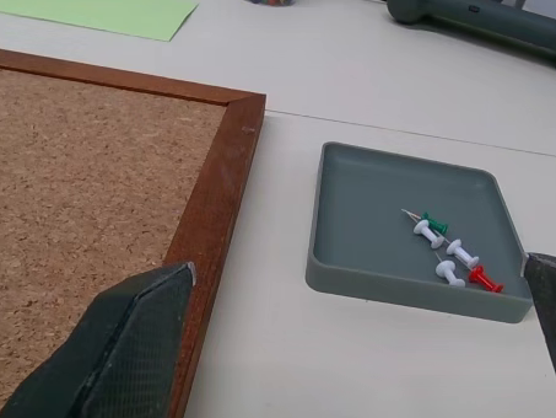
how far is it point (204, 236) to the tray at (413, 231)
Measure in cm. No need to be exact.
Answer: 9 cm
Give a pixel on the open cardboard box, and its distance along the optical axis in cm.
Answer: open cardboard box not found
If I'm looking through this camera, how far away is the pushpins at (455, 248) in cm? No need to be exact.
Answer: 21 cm
